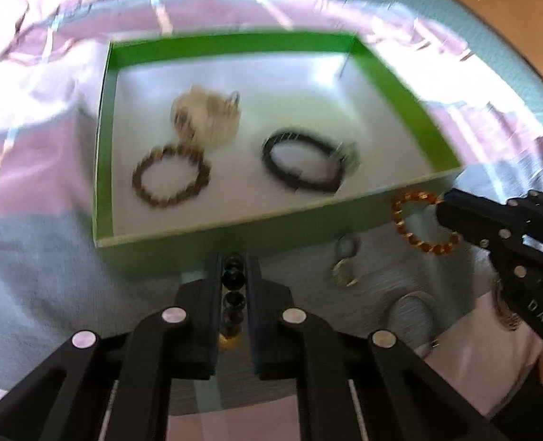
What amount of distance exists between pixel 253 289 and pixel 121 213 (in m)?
0.162

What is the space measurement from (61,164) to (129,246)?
0.505 ft

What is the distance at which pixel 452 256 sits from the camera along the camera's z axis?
0.253 meters

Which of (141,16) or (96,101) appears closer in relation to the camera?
(96,101)

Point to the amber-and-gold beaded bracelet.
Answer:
(422, 221)

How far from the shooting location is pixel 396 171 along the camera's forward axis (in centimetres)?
28.3

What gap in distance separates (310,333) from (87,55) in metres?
0.401

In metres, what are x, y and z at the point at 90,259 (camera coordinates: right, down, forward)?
(-0.134, 0.033, 0.189)

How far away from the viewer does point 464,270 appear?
0.248m

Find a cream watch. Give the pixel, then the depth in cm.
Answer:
[206,117], 22.7 cm

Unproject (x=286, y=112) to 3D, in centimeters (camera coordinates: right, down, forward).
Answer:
(1.8, -11.3, 29.5)

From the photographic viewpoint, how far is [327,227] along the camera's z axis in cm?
20.3

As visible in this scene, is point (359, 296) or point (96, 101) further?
point (96, 101)

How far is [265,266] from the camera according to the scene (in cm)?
21.8

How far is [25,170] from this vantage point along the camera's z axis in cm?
20.4

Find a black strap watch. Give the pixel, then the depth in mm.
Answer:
(303, 166), 265 mm

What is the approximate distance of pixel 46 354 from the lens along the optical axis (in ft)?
0.487

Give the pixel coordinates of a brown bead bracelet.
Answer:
[170,181]

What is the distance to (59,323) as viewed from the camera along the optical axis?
0.162m

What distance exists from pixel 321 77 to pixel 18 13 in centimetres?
51.0

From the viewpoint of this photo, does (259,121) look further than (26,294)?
Yes
